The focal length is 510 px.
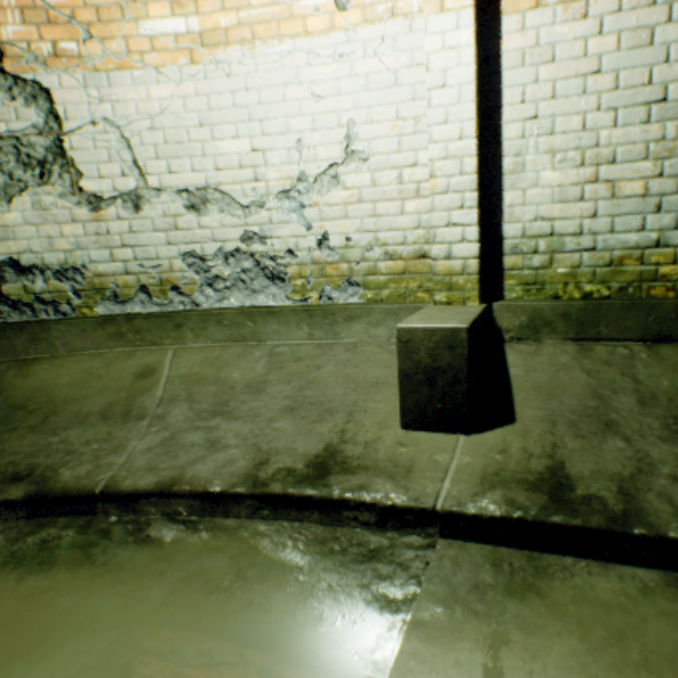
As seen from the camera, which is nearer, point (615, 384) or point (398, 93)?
point (615, 384)

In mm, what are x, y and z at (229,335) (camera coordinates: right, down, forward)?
(-739, -26, 3533)

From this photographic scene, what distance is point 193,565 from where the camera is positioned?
188cm

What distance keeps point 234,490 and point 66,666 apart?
82 centimetres

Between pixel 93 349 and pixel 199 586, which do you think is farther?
pixel 93 349

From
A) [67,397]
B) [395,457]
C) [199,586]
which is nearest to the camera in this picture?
[199,586]

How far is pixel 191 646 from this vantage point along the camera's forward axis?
149 cm

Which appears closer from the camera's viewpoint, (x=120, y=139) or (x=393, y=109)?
(x=393, y=109)

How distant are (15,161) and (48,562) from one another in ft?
8.76

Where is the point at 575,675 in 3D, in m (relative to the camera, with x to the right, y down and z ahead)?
(0.61, 0.86, 1.27)

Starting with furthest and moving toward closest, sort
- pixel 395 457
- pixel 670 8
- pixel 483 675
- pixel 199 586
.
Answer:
1. pixel 670 8
2. pixel 395 457
3. pixel 199 586
4. pixel 483 675

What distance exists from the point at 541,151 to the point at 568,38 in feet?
1.87

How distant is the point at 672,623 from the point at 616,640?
7.5 inches

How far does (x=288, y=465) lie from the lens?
7.66ft

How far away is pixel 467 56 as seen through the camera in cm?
267

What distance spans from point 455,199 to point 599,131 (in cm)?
83

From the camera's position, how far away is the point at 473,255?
9.43 feet

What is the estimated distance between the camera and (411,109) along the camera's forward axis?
3024 mm

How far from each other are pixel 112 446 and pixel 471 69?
2.74m

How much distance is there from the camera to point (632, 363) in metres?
2.57

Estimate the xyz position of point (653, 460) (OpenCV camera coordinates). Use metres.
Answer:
(1.29, 0.50, 2.03)

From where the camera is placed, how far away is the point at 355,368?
10.1ft

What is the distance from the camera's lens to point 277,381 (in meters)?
3.11
